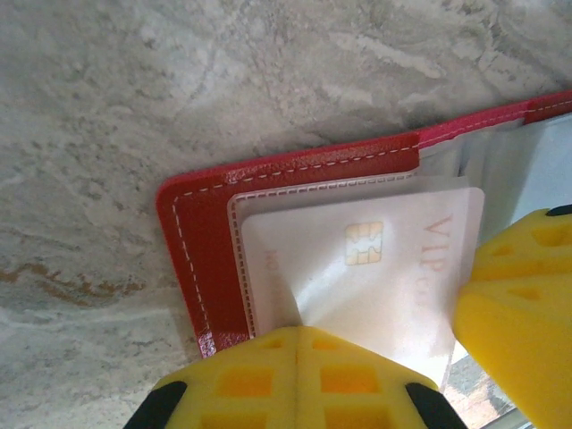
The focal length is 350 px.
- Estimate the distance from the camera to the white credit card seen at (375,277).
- 8.4 cm
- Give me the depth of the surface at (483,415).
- 21.4 cm
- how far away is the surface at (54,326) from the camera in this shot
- 7.0 cm
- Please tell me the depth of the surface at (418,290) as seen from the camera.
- 8.7 cm
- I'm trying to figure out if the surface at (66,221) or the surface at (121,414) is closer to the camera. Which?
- the surface at (66,221)
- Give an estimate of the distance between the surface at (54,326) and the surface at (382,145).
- 7.9 cm
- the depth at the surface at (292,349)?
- 7.6 cm
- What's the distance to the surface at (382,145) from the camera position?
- 7.9 cm
